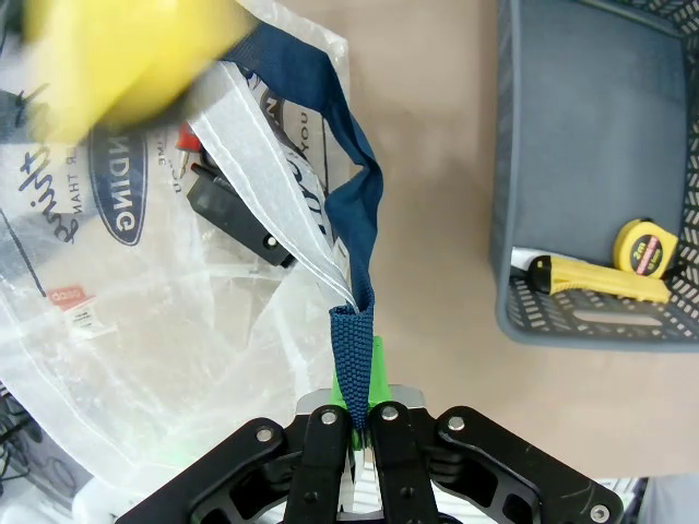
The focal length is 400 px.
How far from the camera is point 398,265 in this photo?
0.363 m

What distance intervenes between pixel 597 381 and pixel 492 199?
0.233 metres

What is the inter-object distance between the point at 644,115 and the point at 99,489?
0.896 metres

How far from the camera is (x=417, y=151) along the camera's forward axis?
33.8 cm

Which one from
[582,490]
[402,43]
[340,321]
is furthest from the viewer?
[402,43]

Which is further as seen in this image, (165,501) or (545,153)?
(545,153)

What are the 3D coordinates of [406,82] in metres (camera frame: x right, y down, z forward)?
(0.051, -0.171, 0.325)

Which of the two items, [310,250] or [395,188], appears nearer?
[310,250]

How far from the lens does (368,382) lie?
0.376ft

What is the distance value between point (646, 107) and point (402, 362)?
0.367m

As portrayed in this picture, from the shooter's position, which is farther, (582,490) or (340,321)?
(340,321)

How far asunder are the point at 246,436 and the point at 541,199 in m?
0.329

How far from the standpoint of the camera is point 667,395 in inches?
13.49

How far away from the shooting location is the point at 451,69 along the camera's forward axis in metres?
0.315

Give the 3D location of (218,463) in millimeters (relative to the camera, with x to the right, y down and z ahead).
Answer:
(-32, 47, 84)

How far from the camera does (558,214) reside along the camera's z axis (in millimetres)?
329

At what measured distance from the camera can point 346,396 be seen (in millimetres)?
113

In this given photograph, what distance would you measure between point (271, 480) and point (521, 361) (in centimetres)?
33.6

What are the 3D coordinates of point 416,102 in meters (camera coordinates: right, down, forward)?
(0.060, -0.152, 0.328)

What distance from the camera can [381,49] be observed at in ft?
1.052

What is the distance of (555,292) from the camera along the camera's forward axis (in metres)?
0.299

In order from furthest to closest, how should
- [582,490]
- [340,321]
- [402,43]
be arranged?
[402,43], [340,321], [582,490]

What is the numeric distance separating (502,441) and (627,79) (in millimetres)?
387
